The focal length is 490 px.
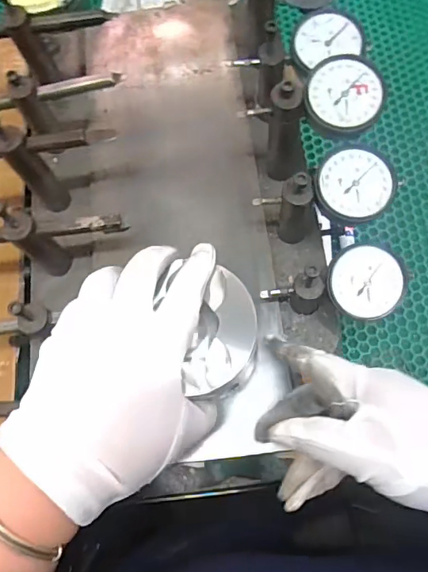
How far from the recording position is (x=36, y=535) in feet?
0.769

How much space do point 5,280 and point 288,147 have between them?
0.286 m

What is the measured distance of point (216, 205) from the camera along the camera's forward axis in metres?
0.417

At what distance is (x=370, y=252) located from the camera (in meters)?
0.347

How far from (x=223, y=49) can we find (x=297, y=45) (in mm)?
119

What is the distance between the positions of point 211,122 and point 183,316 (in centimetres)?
22.8

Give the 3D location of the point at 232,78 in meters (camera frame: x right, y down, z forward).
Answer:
(0.017, -0.194, 0.455)

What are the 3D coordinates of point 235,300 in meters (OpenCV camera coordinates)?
(0.014, 0.009, 0.308)

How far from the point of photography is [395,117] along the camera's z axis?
0.595m

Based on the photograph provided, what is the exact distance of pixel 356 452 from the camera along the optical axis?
25.9 centimetres

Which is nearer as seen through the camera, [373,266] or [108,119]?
[373,266]

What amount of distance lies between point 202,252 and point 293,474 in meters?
0.154

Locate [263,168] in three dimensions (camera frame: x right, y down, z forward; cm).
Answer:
(4.4, -10.3, 42.9)

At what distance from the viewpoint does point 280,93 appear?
0.335m

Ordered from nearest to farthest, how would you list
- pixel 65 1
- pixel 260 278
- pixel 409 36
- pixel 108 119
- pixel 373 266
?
pixel 373 266
pixel 260 278
pixel 108 119
pixel 65 1
pixel 409 36

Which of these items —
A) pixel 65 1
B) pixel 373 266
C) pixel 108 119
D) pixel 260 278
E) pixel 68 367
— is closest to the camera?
pixel 68 367

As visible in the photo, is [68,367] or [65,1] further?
[65,1]

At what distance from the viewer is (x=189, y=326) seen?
0.929ft

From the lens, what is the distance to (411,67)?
2.024 ft

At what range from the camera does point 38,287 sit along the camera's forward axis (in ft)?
1.390

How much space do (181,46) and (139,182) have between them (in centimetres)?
15.5

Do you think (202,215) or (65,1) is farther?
(65,1)

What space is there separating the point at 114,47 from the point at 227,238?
238 mm
